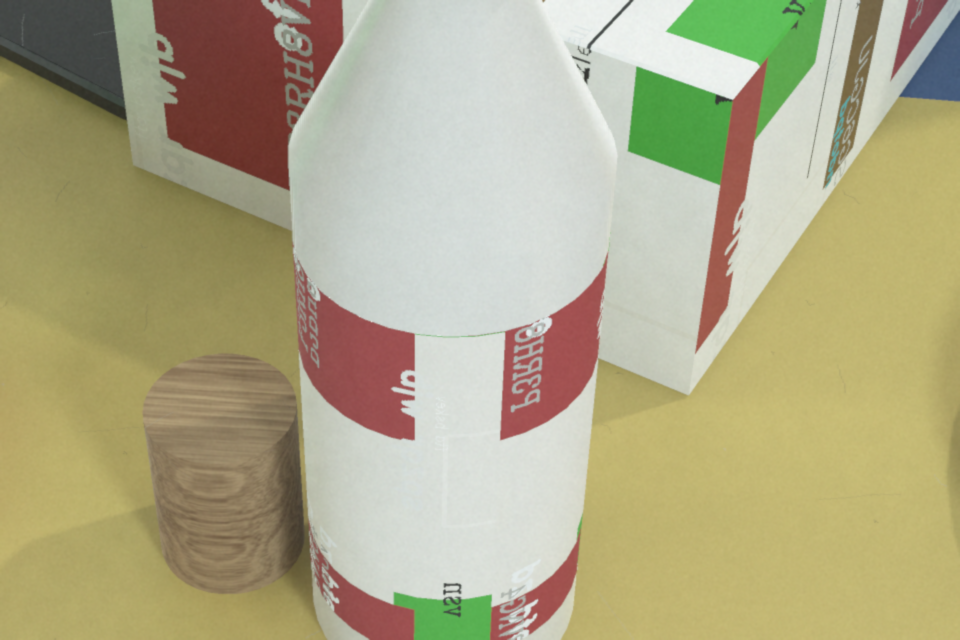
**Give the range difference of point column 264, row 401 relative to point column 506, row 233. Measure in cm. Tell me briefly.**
Around 9.4 cm, I think.

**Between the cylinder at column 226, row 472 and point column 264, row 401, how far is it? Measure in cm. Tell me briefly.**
2.1 cm or so.

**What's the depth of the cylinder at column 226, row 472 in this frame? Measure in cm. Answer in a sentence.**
The depth is 41.2 cm.

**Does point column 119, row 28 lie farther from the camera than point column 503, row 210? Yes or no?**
yes

